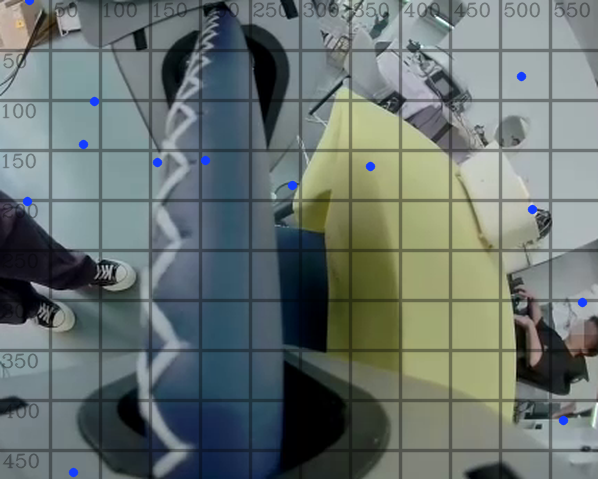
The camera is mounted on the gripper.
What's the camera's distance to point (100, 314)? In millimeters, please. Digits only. 564
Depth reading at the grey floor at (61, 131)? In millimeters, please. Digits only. 635
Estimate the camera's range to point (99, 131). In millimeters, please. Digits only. 766
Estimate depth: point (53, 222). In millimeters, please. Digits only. 528
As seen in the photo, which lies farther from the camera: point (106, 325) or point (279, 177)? point (279, 177)
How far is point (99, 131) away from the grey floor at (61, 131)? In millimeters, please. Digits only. 263
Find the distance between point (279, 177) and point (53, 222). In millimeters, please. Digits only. 1251
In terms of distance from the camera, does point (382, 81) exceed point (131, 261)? yes
